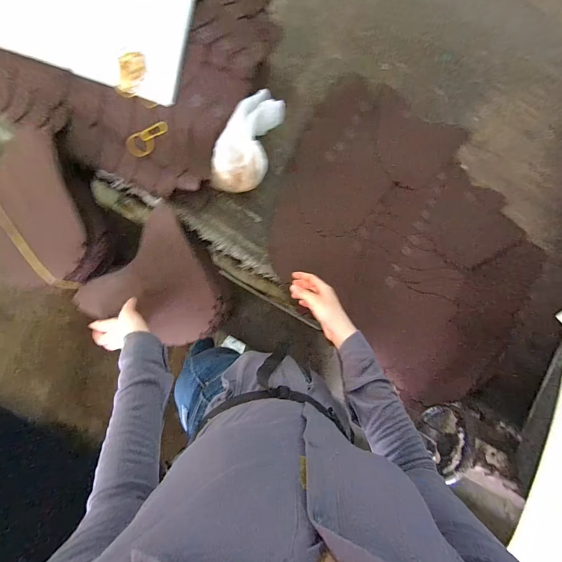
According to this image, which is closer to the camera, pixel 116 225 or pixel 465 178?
pixel 116 225

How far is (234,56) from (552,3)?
858mm

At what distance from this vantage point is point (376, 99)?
2.310ft

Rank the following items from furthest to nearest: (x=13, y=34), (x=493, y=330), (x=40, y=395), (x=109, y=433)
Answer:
(x=40, y=395) → (x=493, y=330) → (x=13, y=34) → (x=109, y=433)

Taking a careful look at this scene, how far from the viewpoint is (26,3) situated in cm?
49.8

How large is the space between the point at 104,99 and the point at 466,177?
2.755 feet

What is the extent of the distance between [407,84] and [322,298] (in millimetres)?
592

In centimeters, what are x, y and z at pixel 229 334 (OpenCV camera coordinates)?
(-12.3, 12.7, 68.7)

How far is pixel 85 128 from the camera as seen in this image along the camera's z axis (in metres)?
0.55

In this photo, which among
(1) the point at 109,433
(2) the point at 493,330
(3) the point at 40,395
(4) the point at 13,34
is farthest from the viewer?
(3) the point at 40,395

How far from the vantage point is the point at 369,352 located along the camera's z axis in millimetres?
464

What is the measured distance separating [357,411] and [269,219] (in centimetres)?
43.5

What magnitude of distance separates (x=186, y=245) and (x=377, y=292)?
0.43 metres

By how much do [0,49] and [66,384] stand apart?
1.22 m

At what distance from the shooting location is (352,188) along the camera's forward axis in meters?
0.68

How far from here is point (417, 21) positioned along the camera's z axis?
71.4cm

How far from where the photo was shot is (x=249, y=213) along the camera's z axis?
656 millimetres

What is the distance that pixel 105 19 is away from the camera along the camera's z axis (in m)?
0.53

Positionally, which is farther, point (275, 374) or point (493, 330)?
point (493, 330)

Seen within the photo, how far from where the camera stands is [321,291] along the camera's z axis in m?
0.53

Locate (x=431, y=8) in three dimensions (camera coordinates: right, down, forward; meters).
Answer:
(0.373, -0.677, 0.718)

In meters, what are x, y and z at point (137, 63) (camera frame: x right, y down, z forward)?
(-0.273, -0.414, 0.550)
